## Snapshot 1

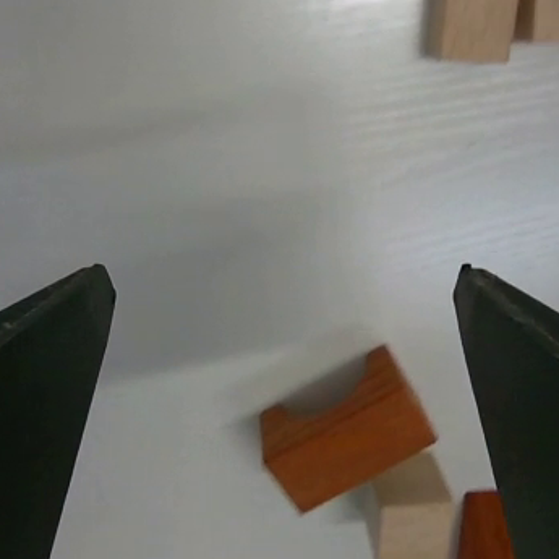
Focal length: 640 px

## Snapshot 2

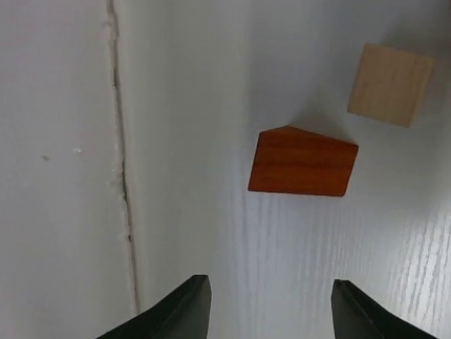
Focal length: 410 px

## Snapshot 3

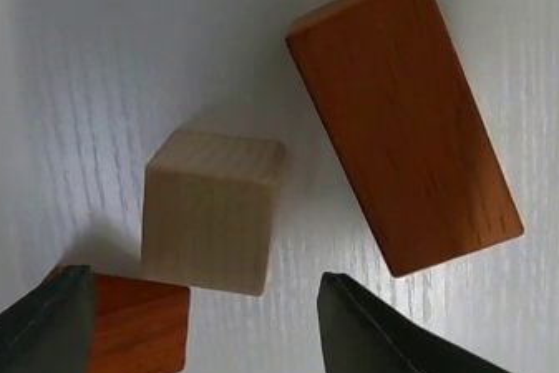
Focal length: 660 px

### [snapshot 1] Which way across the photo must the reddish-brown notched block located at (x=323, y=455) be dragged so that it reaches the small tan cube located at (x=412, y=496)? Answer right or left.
right

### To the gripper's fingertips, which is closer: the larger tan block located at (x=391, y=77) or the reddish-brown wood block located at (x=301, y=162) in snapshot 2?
reddish-brown wood block

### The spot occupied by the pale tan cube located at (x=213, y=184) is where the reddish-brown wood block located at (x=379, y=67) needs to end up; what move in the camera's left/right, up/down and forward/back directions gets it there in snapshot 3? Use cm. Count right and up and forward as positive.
(-3.3, -2.3, 1.4)

